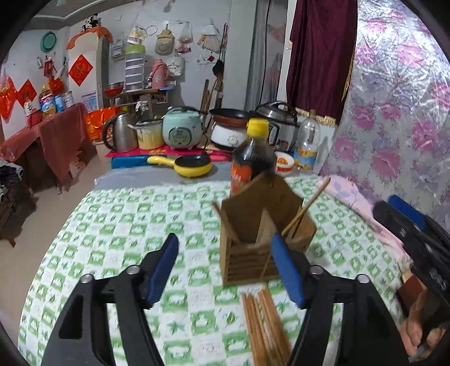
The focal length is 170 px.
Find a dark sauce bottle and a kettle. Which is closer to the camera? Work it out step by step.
Dark sauce bottle: at (253, 158), depth: about 25.3 cm
Kettle: at (124, 136), depth: about 80.1 cm
Depths: 25.3 < 80.1
Closer to the camera: dark sauce bottle
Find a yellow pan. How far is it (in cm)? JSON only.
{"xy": [188, 165], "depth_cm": 64.5}
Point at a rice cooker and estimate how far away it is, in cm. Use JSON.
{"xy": [182, 124], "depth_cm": 78.1}
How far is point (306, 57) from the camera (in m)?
0.697
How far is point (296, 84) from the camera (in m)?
0.840
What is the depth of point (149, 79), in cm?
161.0
